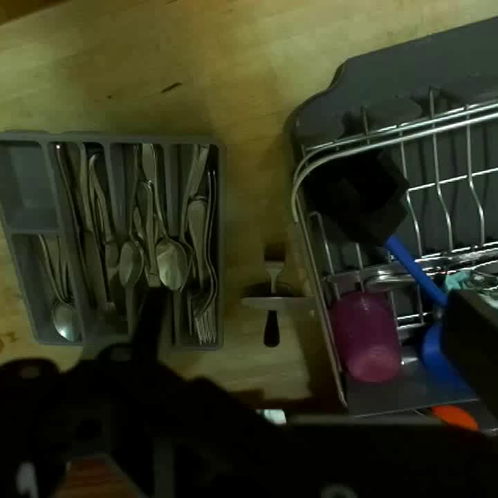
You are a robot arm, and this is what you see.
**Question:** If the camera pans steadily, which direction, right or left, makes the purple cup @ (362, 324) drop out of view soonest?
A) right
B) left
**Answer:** B) left

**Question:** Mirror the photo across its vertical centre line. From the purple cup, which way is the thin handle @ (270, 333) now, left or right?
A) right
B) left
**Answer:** A) right

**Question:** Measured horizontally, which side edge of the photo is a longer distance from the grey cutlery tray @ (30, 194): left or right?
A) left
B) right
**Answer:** B) right

